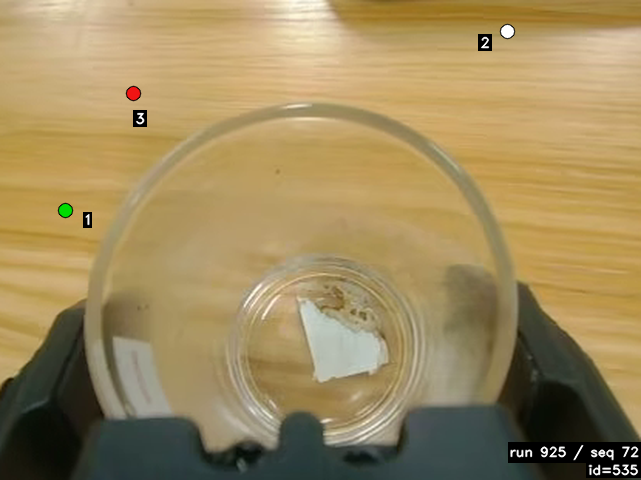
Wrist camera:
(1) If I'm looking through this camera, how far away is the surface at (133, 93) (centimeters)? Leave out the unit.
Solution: 19.9
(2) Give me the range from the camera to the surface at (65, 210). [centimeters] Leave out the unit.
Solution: 18.6
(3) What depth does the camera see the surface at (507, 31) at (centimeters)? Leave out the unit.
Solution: 18.7
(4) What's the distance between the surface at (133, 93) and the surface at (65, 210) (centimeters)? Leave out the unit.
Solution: 5.6
